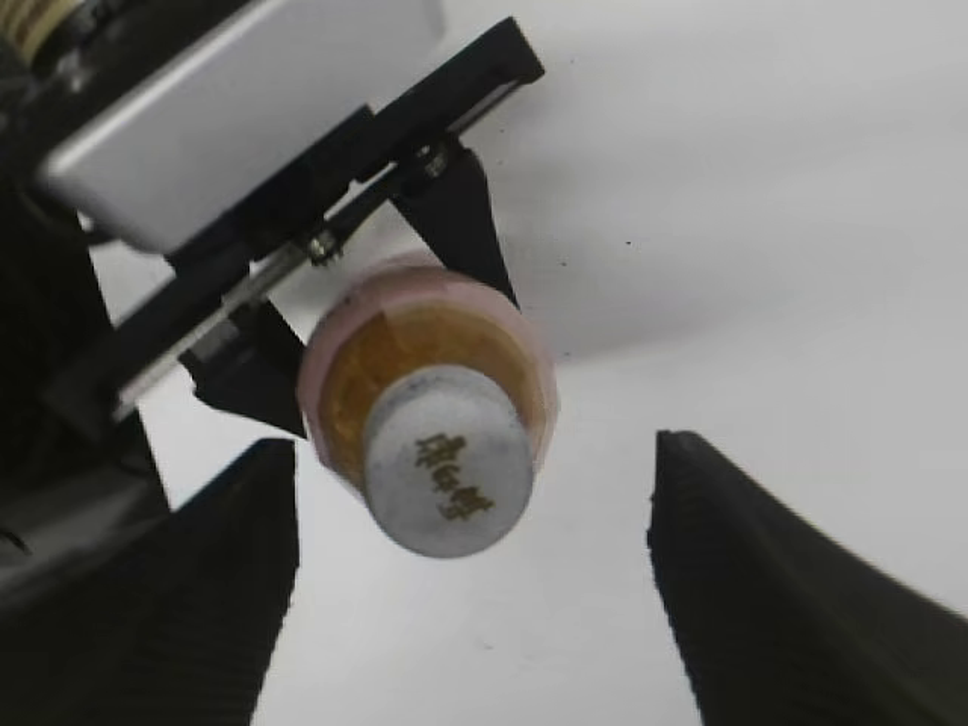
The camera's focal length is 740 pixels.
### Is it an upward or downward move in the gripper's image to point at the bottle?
up

